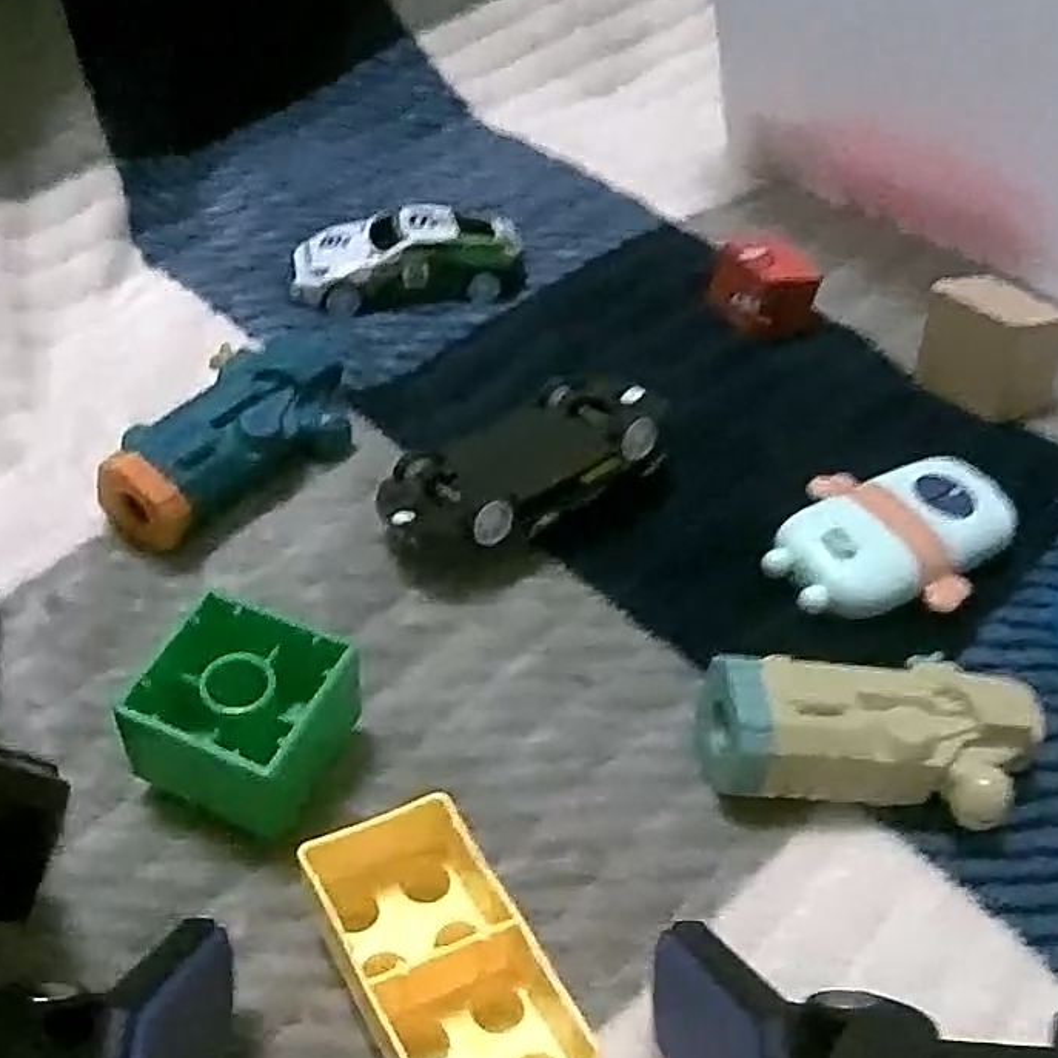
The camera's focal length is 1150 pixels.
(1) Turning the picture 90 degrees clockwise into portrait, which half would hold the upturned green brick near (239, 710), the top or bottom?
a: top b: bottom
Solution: a
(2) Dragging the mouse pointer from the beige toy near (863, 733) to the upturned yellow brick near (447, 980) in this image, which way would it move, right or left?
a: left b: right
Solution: a
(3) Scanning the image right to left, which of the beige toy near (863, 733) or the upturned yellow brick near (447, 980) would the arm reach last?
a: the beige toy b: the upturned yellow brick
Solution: b
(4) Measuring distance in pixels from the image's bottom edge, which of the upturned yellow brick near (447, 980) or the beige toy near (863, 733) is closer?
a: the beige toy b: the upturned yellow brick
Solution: b
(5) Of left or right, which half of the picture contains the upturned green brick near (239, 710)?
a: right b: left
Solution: b
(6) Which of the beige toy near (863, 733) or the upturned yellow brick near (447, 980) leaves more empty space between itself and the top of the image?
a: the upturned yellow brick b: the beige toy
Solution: a
